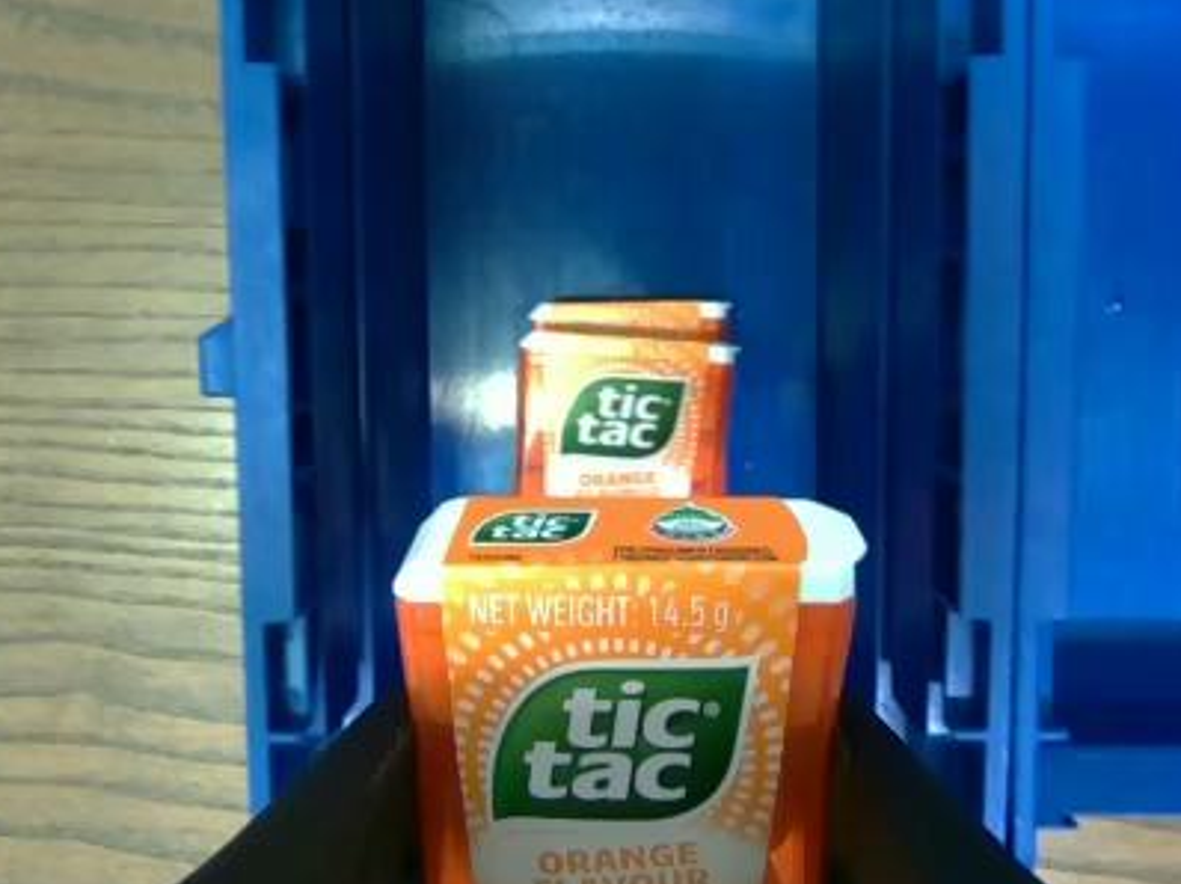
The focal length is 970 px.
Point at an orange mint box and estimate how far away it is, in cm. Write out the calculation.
Position in the image: (621, 621)
Edges: (413, 707), (835, 707)
Size in pixels = 835 - 413 = 422 px
Physical size: about 3.4 cm
Distance = focal length * physical size / size in pixels = 970 * 3.4 / 422 = 7.8 cm
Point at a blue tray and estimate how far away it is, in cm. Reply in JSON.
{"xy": [1176, 363], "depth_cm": 19.5}
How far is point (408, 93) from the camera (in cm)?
18.0
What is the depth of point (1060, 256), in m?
0.115
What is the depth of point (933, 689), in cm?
13.1
